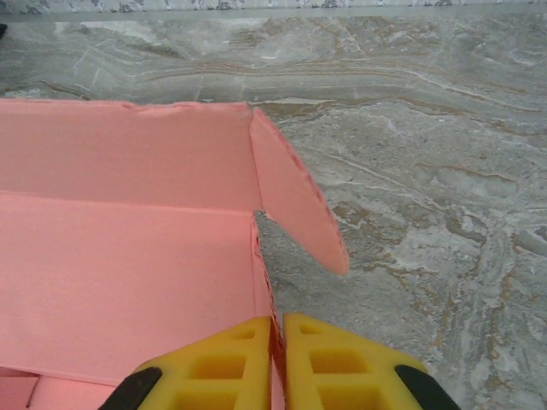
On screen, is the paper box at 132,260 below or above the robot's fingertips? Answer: Above.
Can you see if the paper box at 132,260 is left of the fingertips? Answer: Yes.
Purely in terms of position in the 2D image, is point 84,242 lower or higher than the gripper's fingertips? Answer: Higher.
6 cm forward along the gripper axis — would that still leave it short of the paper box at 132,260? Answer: No.
